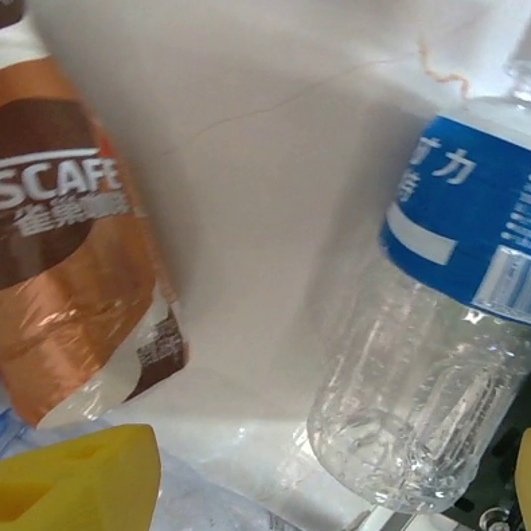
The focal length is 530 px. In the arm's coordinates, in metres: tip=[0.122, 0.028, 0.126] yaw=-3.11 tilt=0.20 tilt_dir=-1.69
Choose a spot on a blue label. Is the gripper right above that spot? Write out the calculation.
Blue label: pixel (484, 253)
Going straight down, the gripper lands at: (331, 272)
Error right in the image: about 0.040 m
Error up in the image: about 0.023 m
Image right, in the arm's axes = (cos(yaw), sin(yaw)) = (cos(-3.11), sin(-3.11)) = (-1.000, -0.032)
Image up, in the arm's axes = (-sin(yaw), cos(yaw)) = (0.032, -1.000)
Move = error right * image right + error up * image up = 0.040 * (-1.000, -0.032) + 0.023 * (0.032, -1.000) = (-0.039, -0.024) m
New position = tip + move = (0.122, 0.028) + (-0.039, -0.024) = (0.083, 0.004) m
Distance to move = sqrt((-0.039)^2 + (-0.024)^2) = 0.046 m
Lined up (within 0.02 m)? 0.046 >= 0.02, so no
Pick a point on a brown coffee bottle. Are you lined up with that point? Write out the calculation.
Brown coffee bottle: pixel (41, 253)
Going straight down, the gripper lands at: (331, 272)
Error right in the image: about -0.081 m
Error up in the image: about 0.022 m
Image right, in the arm's axes = (cos(yaw), sin(yaw)) = (cos(-3.11), sin(-3.11)) = (-1.000, -0.032)
Image up, in the arm's axes = (-sin(yaw), cos(yaw)) = (0.032, -1.000)
Move = error right * image right + error up * image up = -0.081 * (-1.000, -0.032) + 0.022 * (0.032, -1.000) = (0.082, -0.019) m
New position = tip + move = (0.122, 0.028) + (0.082, -0.019) = (0.204, 0.009) m
Distance to move = sqrt(0.082^2 + (-0.019)^2) = 0.084 m
Lined up (within 0.02 m)? 0.084 >= 0.02, so no
